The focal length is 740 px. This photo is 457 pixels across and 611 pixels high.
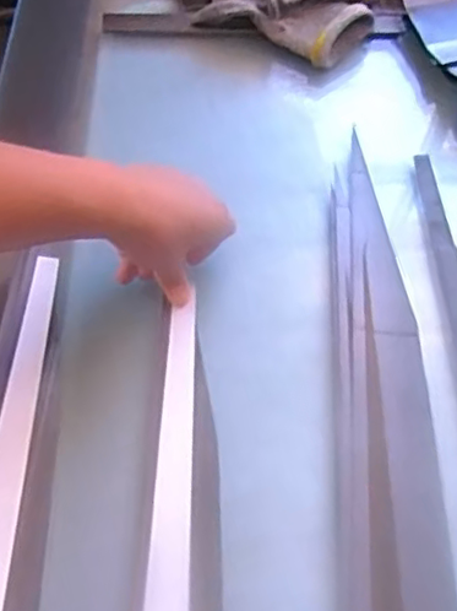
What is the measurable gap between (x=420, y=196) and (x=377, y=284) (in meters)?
0.100

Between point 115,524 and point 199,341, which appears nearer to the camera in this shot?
point 115,524

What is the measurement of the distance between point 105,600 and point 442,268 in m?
0.337

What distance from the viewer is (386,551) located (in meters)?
0.480

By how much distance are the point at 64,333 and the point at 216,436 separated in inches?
5.06

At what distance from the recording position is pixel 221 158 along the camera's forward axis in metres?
0.653

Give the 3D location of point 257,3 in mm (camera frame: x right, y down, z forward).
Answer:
(29, -293, 701)

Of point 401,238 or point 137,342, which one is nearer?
point 137,342

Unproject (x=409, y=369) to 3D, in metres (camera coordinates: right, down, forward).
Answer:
(0.127, 0.044, 0.536)

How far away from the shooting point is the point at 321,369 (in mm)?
548

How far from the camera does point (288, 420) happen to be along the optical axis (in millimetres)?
531

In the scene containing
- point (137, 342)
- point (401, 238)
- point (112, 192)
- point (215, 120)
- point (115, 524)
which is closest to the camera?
point (112, 192)

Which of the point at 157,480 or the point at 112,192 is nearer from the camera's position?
the point at 112,192

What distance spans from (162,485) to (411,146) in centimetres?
36.2

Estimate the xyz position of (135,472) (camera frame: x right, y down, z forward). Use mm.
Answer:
(-60, 107, 491)

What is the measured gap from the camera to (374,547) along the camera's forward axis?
48.3cm

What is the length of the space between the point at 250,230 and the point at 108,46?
25.4cm

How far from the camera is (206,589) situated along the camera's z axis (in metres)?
0.474

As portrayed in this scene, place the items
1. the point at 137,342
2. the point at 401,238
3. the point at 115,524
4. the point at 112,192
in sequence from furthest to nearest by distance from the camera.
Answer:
the point at 401,238, the point at 137,342, the point at 115,524, the point at 112,192

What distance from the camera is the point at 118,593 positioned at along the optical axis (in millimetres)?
462

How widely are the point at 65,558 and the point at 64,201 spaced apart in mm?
221

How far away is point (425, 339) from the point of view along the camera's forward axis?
54.6cm

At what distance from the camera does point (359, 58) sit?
72.3cm
